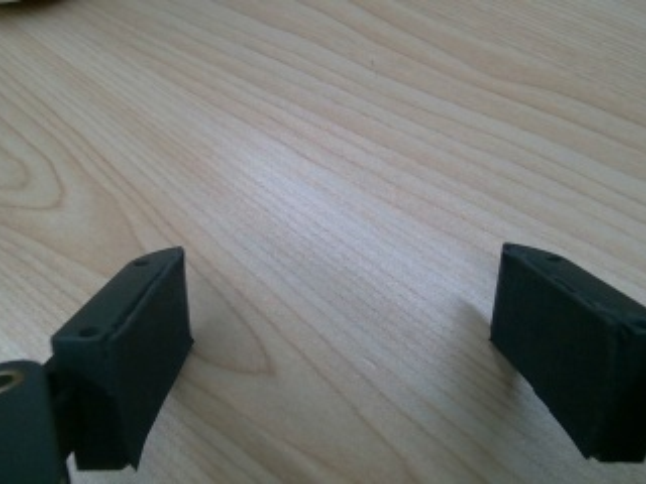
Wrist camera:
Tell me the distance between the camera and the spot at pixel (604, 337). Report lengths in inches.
About 2.5 in.
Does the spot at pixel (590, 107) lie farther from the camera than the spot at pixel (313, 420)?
Yes.
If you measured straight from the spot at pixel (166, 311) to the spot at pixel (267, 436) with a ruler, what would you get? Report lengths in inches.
About 1.5 in.
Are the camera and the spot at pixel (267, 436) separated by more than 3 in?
Yes.
